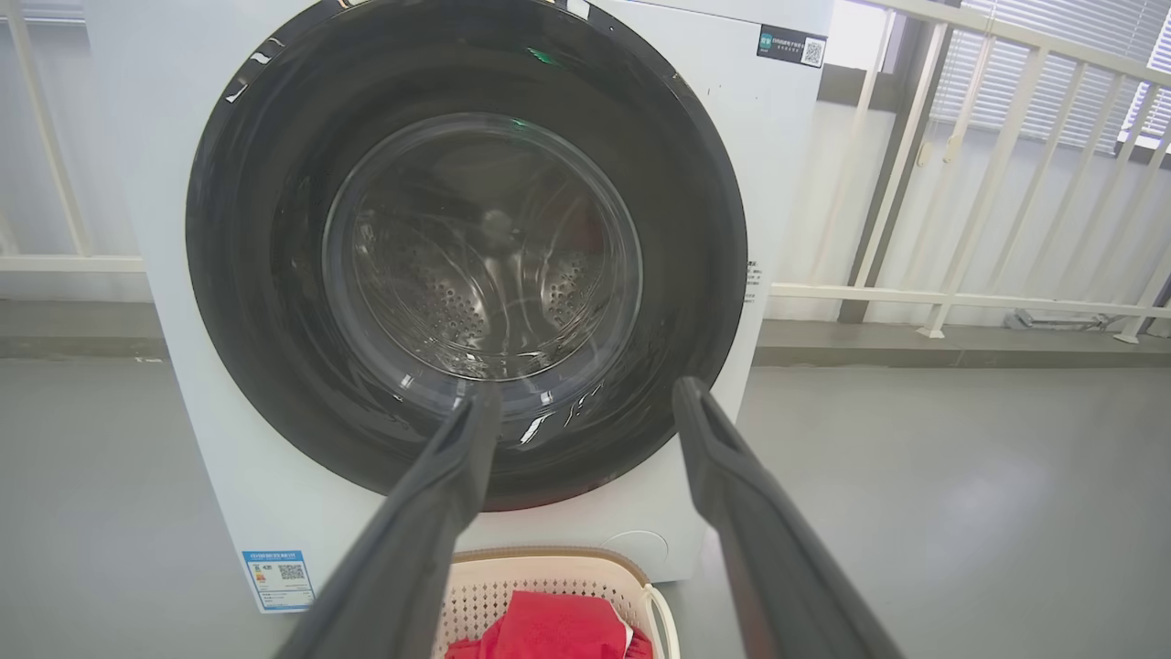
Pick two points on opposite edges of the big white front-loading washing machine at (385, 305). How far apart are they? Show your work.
Physical span ≈ 57.6 cm
Edge pixels: (157, 305), (763, 305)
Span in pixels = 763 - 157 = 606 px
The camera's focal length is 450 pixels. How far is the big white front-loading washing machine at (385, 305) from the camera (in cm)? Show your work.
Distance = focal length * physical span / span in pixels = 450 * 57.6 / 606 = 42.8 cm
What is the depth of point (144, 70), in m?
0.310
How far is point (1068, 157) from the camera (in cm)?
135.6
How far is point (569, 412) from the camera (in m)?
0.484
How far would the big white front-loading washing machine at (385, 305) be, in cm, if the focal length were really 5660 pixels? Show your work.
Distance = focal length * physical span / span in pixels = 5660 * 57.6 / 606 = 538.0 cm
